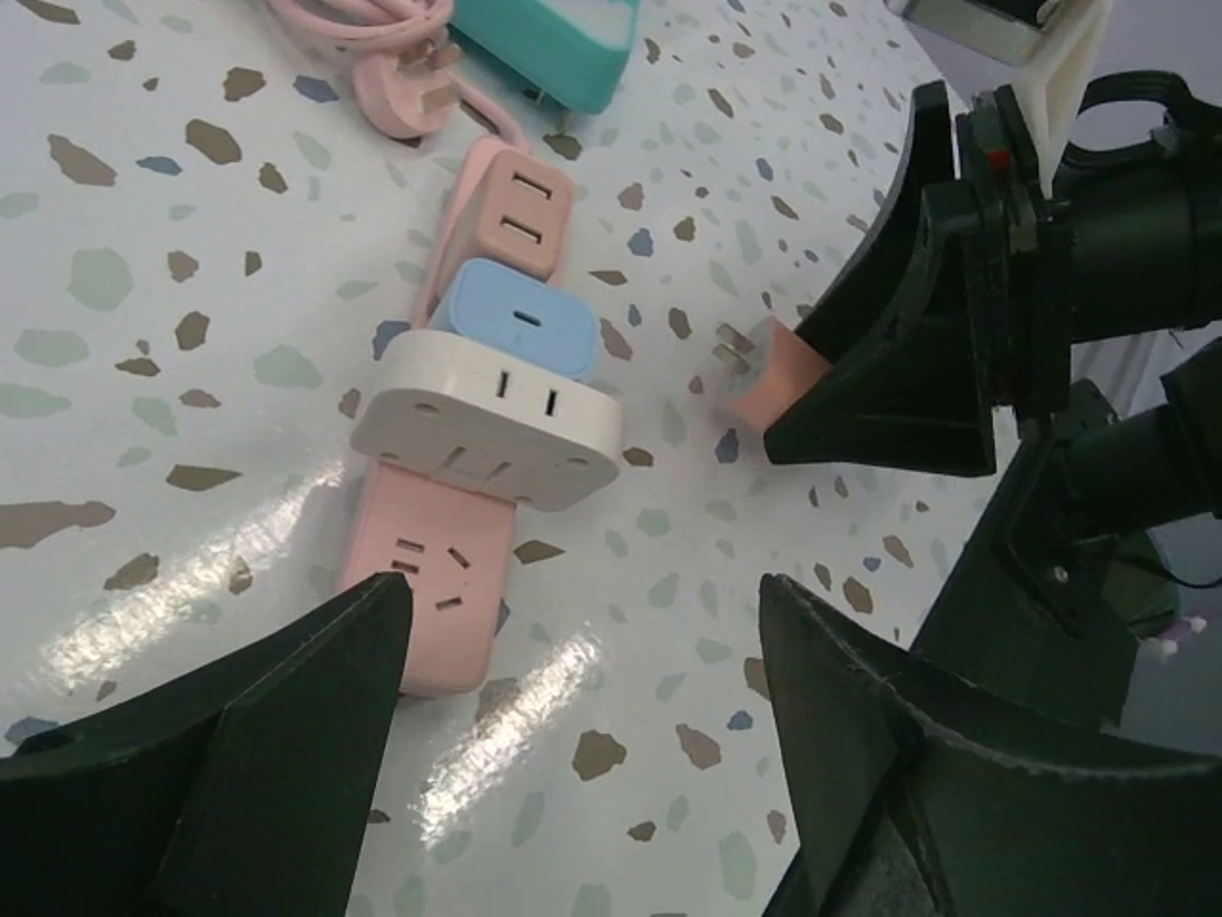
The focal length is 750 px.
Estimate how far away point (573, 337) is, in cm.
20.9
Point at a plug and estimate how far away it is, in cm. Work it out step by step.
Location: (472, 419)
Endpoints: (380, 383), (617, 469)
Apparent size = sqrt((617 - 380)^2 + (469 - 383)^2) = 252 px
Physical size: about 6.1 cm
Distance = focal length * physical size / apparent size = 750 * 6.1 / 252 = 18.2 cm
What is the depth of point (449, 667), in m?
0.202
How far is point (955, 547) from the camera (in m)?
0.381
